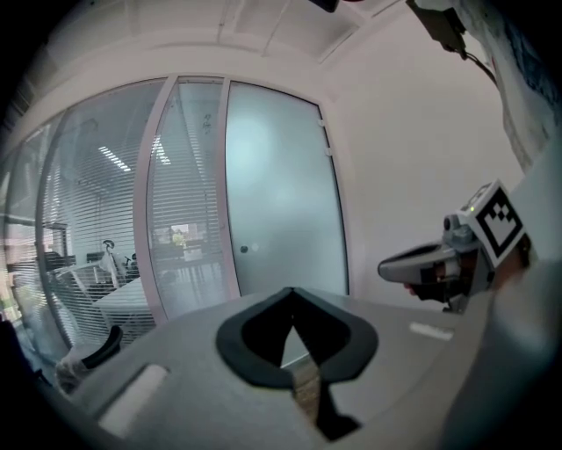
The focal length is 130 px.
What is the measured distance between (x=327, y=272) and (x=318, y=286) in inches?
4.93

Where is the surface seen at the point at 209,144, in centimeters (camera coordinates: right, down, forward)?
(-41.2, -42.7, 60.9)

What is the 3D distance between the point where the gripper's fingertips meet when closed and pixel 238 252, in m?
0.616

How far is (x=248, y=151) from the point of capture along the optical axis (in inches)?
29.06

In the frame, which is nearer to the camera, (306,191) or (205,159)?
(205,159)

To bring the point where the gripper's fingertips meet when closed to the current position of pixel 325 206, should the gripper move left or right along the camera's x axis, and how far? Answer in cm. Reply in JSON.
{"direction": "right", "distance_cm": 29.5}

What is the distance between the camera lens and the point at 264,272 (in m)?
0.713

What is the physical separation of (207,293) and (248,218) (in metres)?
0.446

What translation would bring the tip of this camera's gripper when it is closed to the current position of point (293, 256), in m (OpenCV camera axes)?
(0.051, 0.158, 0.690)

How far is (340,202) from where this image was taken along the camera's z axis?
1.011 metres

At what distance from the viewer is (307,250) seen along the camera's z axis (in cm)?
84.7

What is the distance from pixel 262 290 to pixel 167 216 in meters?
0.628

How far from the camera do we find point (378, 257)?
958 mm

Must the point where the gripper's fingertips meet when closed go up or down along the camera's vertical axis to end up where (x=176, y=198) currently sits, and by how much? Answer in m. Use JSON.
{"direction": "up", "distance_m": 0.169}

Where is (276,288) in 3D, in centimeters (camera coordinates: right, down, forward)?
(-4.8, 39.4, 73.1)

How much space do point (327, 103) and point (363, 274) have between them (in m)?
1.777

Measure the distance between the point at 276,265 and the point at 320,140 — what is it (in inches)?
41.83

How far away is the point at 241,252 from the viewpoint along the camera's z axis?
669mm

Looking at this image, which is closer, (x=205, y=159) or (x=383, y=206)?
(x=205, y=159)

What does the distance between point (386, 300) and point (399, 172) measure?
3.384 ft

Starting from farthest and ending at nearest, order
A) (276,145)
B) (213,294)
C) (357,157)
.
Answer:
(357,157) > (276,145) > (213,294)

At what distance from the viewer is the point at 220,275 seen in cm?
59.2

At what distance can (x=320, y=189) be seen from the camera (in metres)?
0.945

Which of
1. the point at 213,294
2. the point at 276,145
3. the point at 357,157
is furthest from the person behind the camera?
the point at 357,157

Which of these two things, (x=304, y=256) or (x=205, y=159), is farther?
(x=304, y=256)

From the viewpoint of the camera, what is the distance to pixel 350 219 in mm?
1026

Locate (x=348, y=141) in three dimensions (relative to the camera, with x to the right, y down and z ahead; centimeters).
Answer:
(62.5, -79.5, 110.2)
